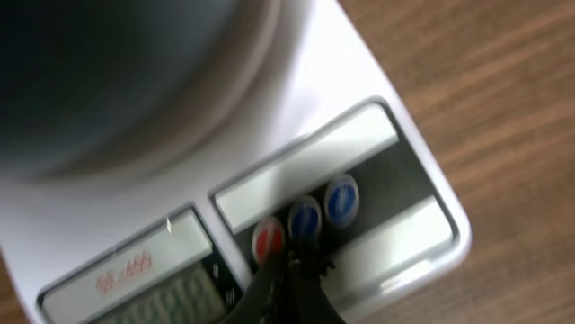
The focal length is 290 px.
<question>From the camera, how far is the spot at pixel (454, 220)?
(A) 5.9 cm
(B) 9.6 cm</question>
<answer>(B)</answer>
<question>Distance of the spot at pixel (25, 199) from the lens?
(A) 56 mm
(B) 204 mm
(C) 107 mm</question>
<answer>(C)</answer>
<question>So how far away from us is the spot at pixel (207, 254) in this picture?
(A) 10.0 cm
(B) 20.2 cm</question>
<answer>(A)</answer>
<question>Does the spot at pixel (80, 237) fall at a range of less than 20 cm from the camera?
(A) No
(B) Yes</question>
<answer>(B)</answer>
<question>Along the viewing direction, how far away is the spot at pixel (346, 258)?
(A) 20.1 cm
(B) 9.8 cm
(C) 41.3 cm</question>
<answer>(B)</answer>
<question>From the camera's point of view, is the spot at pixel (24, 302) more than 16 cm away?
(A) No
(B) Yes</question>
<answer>(A)</answer>
